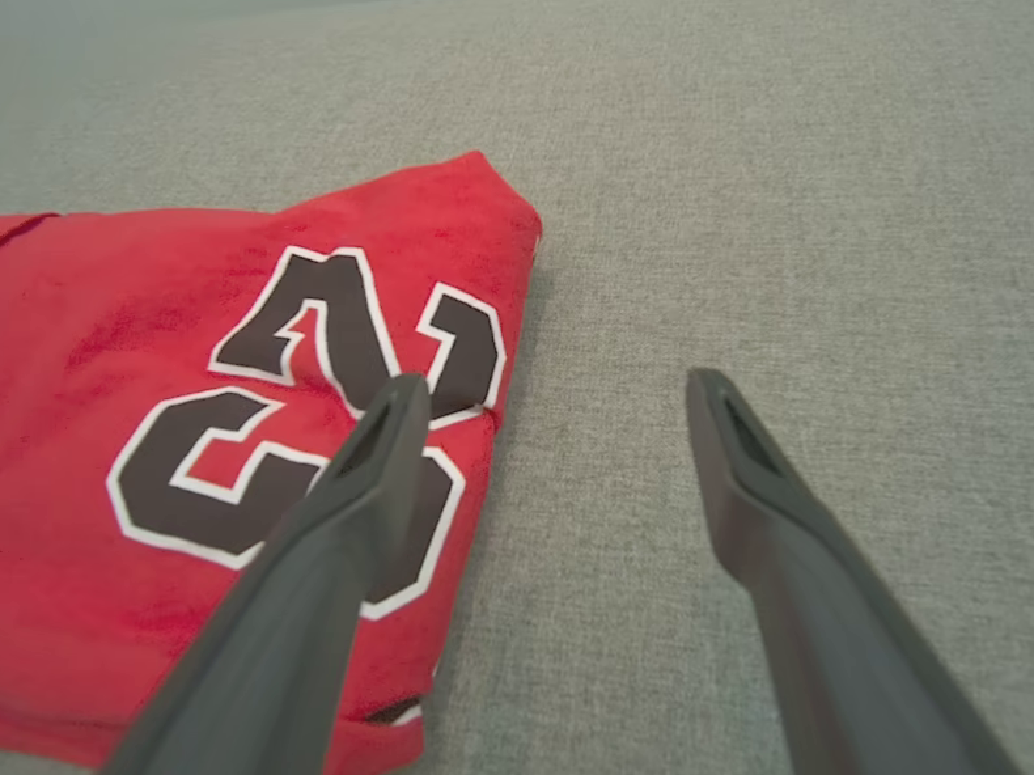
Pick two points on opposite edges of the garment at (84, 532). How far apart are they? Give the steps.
Actual size: about 15.4 cm
Opposite edges: (42, 755), (145, 211)
Size in the image = sqrt((145 - 42)^2 + (755 - 211)^2) = 554 px
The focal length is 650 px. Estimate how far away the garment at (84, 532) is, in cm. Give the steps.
Distance = focal length * actual size / size in the image = 650 * 15.4 / 554 = 18.1 cm
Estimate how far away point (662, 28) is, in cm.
31.4
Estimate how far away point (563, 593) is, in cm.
15.3
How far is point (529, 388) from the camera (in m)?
0.187
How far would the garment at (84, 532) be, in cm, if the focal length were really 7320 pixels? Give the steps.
Distance = focal length * actual size / size in the image = 7320 * 15.4 / 554 = 203.5 cm
